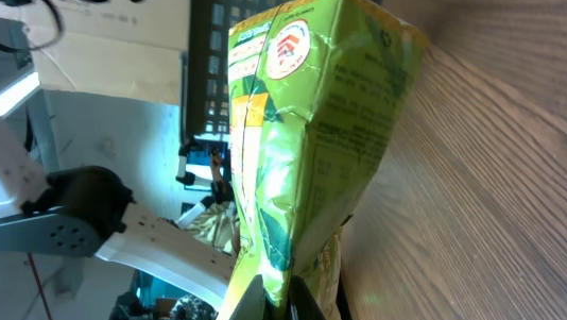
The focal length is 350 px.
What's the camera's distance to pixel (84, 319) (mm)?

Maybe 3387 millimeters.

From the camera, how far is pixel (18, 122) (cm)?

That's 320 centimeters.

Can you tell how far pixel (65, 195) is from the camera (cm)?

Roughly 36 centimeters.

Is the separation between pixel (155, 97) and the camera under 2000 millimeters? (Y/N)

Y.

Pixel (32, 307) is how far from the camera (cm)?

It's roughly 303 centimeters from the lens.

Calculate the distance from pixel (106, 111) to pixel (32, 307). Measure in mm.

About 2081 millimeters.

